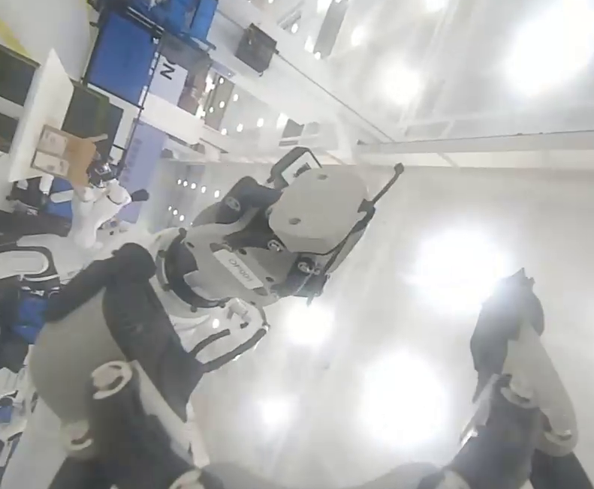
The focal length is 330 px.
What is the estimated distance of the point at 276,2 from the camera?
6633mm

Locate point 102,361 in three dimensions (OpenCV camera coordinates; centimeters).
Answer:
(-4.6, 2.9, 8.3)

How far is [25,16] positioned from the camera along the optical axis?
3.10 metres

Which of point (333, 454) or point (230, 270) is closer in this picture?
point (230, 270)

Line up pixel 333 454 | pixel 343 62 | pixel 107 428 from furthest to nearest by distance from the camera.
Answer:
pixel 343 62
pixel 333 454
pixel 107 428

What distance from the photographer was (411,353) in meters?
4.09

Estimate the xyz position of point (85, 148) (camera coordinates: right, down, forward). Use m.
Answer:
(-1.098, -0.490, 1.938)

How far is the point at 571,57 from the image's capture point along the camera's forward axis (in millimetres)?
3938

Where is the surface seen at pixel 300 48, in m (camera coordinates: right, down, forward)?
(0.128, -3.585, 6.568)

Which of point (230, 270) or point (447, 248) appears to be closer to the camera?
point (230, 270)

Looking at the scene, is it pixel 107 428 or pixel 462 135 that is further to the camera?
pixel 462 135

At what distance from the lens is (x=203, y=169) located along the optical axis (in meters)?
7.28

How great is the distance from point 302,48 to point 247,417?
6.67 metres

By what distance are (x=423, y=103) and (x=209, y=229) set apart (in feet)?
20.04

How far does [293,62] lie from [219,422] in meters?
6.67

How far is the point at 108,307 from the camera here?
0.09 meters

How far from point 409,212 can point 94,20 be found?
5.31 m

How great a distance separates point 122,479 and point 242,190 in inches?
5.61

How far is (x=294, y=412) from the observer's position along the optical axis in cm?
484.1

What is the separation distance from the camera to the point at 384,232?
5.11 m

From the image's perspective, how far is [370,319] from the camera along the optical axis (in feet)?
15.49

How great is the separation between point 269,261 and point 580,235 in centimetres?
424.7

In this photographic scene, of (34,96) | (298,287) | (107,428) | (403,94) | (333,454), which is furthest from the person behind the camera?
(403,94)
